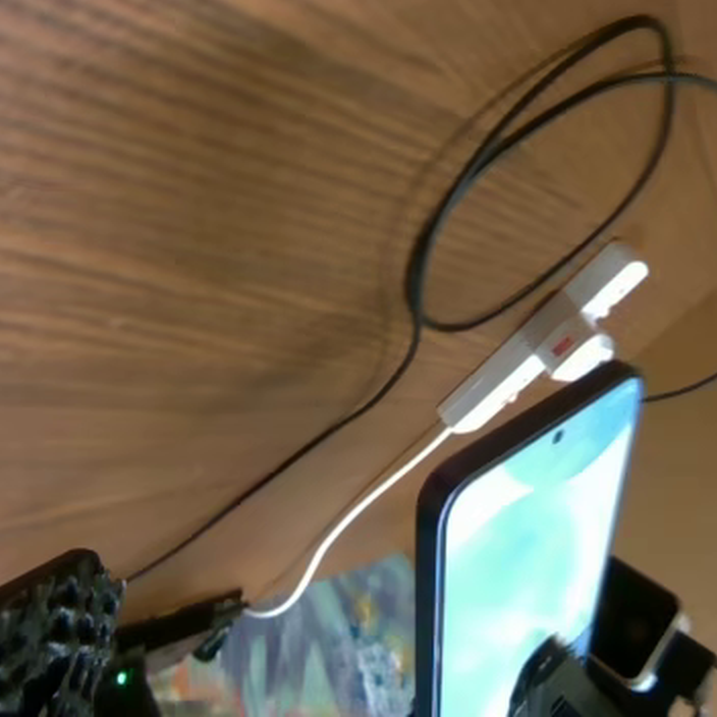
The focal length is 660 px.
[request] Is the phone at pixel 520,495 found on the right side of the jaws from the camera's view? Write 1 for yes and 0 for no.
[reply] 1
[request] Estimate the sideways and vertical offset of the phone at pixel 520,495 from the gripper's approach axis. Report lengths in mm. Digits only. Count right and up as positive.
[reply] [20, -24]
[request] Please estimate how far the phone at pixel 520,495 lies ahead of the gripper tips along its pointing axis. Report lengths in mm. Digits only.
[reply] 51
